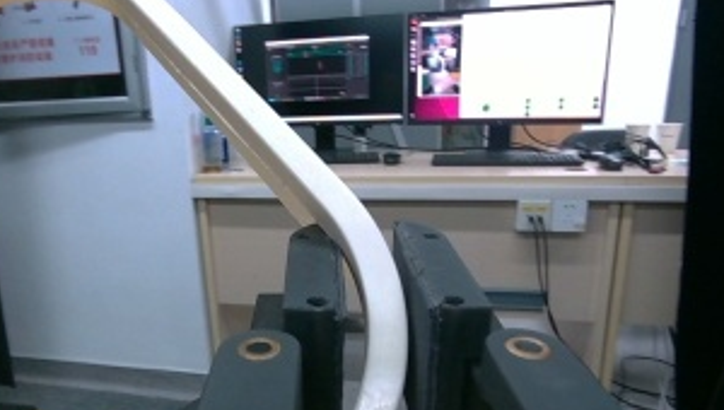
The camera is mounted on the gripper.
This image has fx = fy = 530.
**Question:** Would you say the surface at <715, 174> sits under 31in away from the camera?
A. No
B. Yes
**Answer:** A.

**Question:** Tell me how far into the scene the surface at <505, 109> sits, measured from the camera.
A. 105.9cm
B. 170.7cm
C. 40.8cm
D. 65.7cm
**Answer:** B.

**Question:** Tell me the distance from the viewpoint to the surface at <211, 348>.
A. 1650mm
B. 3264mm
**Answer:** A.

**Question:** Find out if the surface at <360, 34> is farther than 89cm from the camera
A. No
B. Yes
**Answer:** B.

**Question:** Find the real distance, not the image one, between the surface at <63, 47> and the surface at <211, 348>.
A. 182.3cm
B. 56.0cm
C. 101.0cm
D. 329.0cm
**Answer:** C.

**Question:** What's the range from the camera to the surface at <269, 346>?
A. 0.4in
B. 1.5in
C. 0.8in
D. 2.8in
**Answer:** D.

